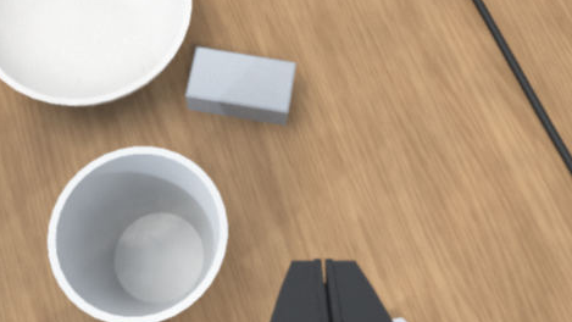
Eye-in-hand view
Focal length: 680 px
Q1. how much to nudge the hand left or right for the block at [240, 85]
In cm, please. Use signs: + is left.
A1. 3.1

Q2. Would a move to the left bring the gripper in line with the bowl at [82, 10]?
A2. yes

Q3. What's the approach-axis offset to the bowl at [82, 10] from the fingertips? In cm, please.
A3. 25.6

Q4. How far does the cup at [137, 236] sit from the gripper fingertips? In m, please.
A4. 0.212

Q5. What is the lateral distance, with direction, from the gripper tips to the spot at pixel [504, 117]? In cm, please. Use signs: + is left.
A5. -11.8

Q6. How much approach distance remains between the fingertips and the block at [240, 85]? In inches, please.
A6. 8.3

